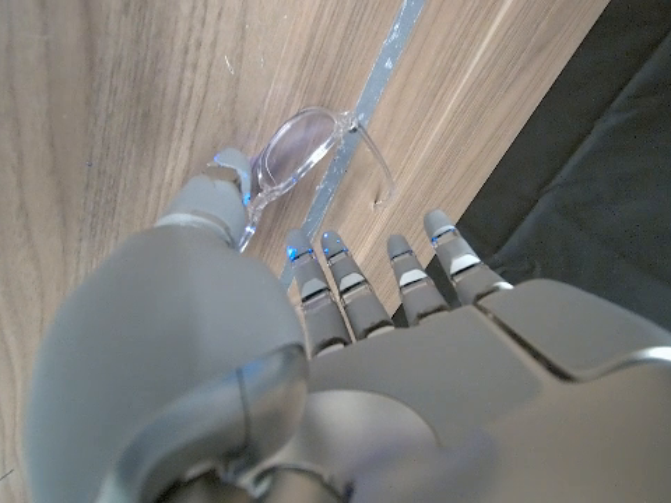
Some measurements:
Operator: Compute the depth of pixel (x=249, y=150) in camera coordinates.
[1] 3.3 centimetres
[2] 11.1 centimetres
[3] 20.4 centimetres
[4] 6.0 centimetres
Robot: 3
Operator: Please estimate how far pixel (x=165, y=162) lies from pixel (x=249, y=150).
[1] 9.5 centimetres
[2] 18.2 centimetres
[3] 2.6 centimetres
[4] 5.0 centimetres
Robot: 4
Operator: What distance separates pixel (x=51, y=53) from the camera?
[1] 13.1 centimetres
[2] 20.9 centimetres
[3] 8.2 centimetres
[4] 5.1 centimetres
Robot: 1
Operator: pixel (x=41, y=245) vs pixel (x=126, y=23), which is further away
[1] pixel (x=126, y=23)
[2] pixel (x=41, y=245)
Robot: 2
